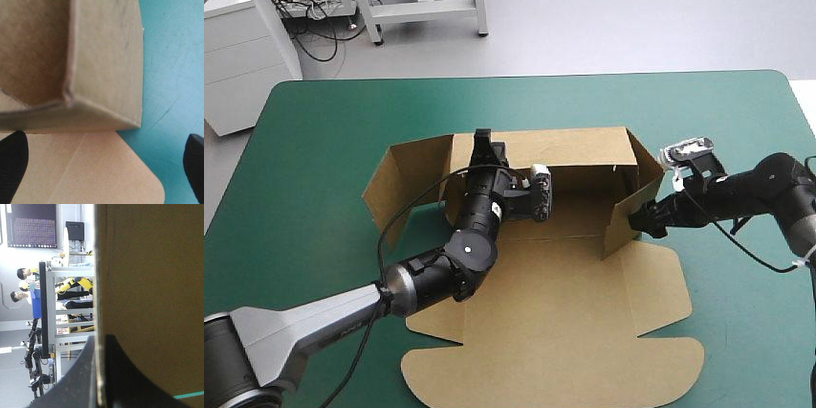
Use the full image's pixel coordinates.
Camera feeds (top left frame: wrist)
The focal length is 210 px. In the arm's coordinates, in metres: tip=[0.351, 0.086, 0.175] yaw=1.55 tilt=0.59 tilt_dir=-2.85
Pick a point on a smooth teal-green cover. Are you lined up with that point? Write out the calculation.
Smooth teal-green cover: at (190, 63)
Where the gripper would land: (123, 141)
Offset right in the picture ≈ 0.069 m
Offset up in the picture ≈ 0.080 m
Picture right, in the arm's axes = (cos(yaw), sin(yaw)) = (cos(1.55), sin(1.55)) = (0.021, 1.000)
Picture up, in the arm's axes = (-sin(yaw), cos(yaw)) = (-1.000, 0.021)
Move = offset right * picture right + offset up * picture up = 0.069 * (0.021, 1.000) + 0.080 * (-1.000, 0.021) = (-0.079, 0.071) m
Goal = tip + move = (0.351, 0.086) + (-0.079, 0.071) = (0.272, 0.157) m
Length of the move = sqrt((-0.079)^2 + 0.071^2) = 0.106 m
Lined up (within 0.02 m)? 0.106 >= 0.02, so no
